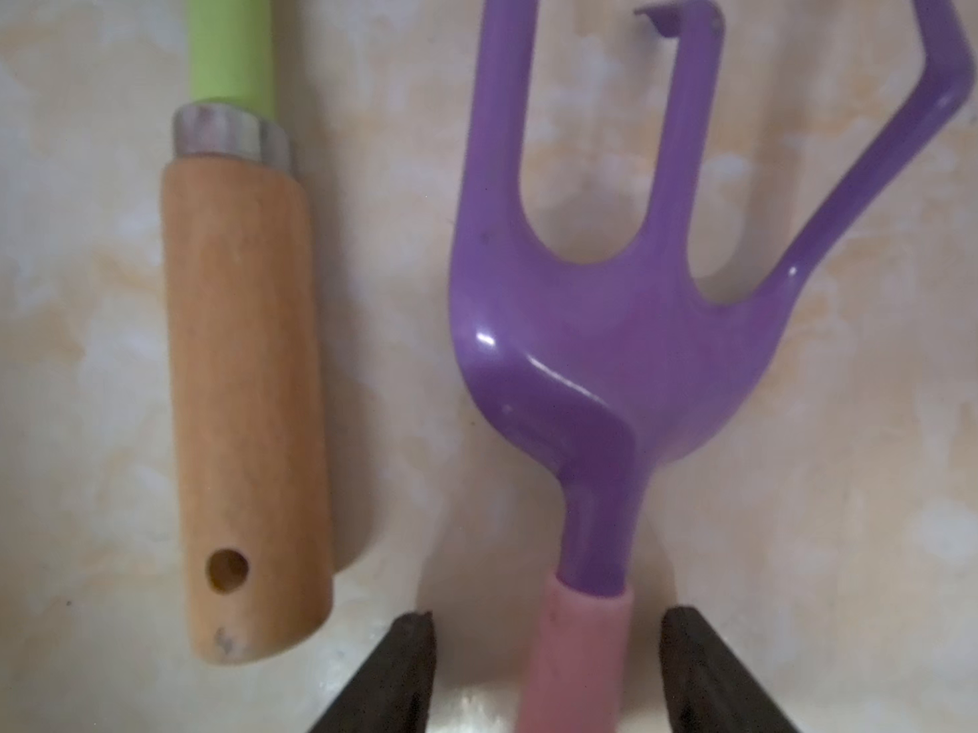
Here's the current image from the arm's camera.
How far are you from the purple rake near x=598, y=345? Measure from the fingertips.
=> about 62 millimetres
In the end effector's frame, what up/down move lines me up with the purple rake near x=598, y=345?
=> 61 millimetres up
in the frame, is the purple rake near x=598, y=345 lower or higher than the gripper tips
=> higher
